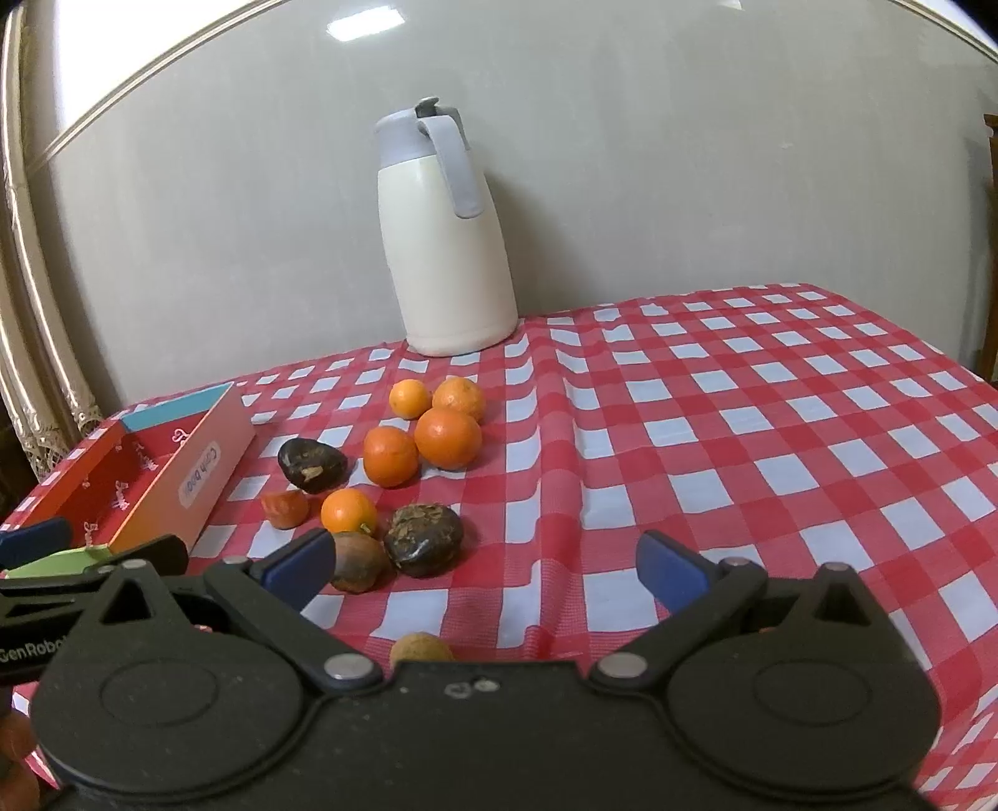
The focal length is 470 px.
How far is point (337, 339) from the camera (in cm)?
62.6
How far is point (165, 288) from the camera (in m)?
0.591
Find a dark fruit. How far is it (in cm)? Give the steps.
Position in the image: (423, 540)
Edges: (383, 542), (463, 538)
Span in pixels = √((463 - 383)² + (542 - 538)²) = 80 px
Physical span ≈ 4.0 cm
Distance = focal length · physical span / span in pixels = 470 · 4.0 / 80 = 23.5 cm
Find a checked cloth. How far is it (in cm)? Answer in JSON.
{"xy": [748, 437], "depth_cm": 26.4}
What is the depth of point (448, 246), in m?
0.432
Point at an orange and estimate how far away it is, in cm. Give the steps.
Position in the image: (447, 438)
Edges: (417, 423), (479, 454)
Span in pixels = √((479 - 417)² + (454 - 423)²) = 69 px
Physical span ≈ 4.3 cm
Distance = focal length · physical span / span in pixels = 470 · 4.3 / 69 = 29.3 cm
